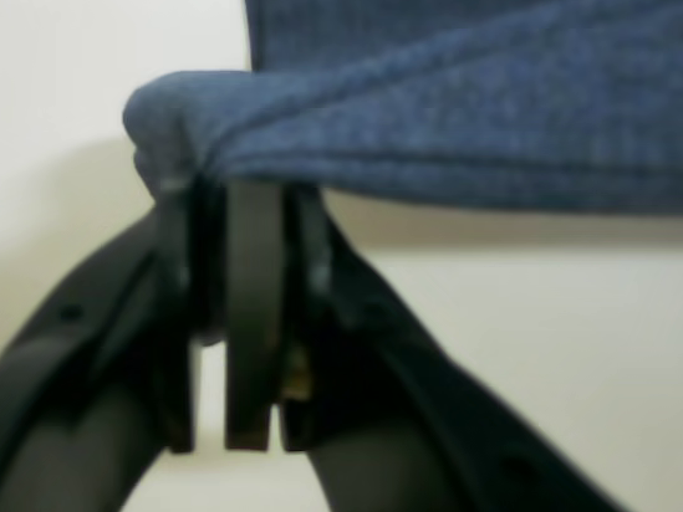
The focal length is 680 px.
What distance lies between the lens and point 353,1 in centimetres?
20.3

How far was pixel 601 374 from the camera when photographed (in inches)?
7.93

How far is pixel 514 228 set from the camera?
0.206 m

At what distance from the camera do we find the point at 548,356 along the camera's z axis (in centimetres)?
20.7

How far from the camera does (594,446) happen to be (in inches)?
8.07

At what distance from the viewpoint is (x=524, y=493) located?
6.3 cm

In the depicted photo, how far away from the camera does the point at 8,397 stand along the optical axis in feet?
0.215

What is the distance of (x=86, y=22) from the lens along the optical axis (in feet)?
0.862

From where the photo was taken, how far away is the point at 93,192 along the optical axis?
27.6 centimetres
